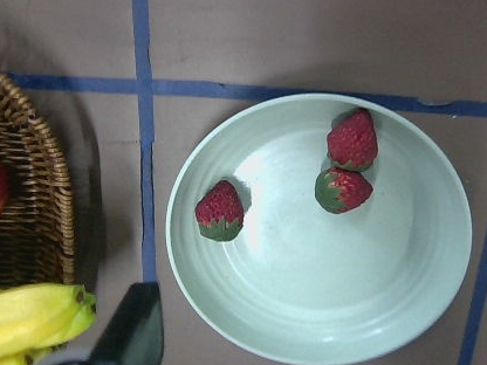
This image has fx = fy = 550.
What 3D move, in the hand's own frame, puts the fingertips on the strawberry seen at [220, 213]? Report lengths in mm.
Left 56 mm, down 35 mm and forward 177 mm.
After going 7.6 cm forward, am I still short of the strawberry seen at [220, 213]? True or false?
True.
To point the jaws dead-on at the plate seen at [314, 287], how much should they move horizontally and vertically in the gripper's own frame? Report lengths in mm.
Right 4 mm and down 99 mm.
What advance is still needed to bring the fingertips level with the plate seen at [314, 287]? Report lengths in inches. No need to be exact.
8 in.
